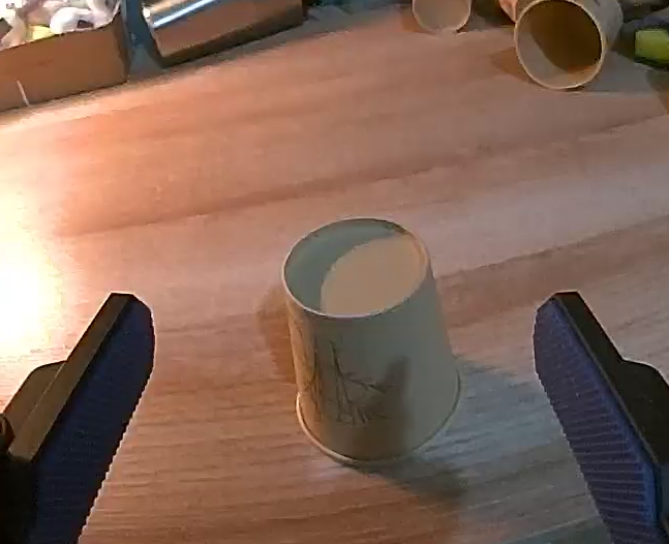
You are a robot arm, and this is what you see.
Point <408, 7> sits 61.1 cm from the camera.
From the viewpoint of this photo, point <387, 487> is 24.5 cm away.
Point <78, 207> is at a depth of 43.2 cm.
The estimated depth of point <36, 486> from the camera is 7.2 cm.
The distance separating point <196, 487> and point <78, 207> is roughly 25.5 cm.
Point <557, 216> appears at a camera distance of 34.8 cm.
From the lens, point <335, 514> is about 23.8 cm away.
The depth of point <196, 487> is 25.4 cm.
